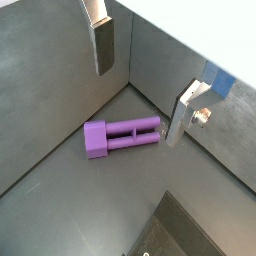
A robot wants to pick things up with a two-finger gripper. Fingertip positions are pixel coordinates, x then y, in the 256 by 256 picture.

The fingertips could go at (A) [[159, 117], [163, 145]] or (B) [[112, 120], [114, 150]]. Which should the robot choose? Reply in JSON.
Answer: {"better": "B", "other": "off_balance"}

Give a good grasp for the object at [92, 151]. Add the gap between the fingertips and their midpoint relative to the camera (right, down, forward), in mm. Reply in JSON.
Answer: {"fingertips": [[112, 119], [117, 152]], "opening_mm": 62, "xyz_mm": [-21, 9, 322]}

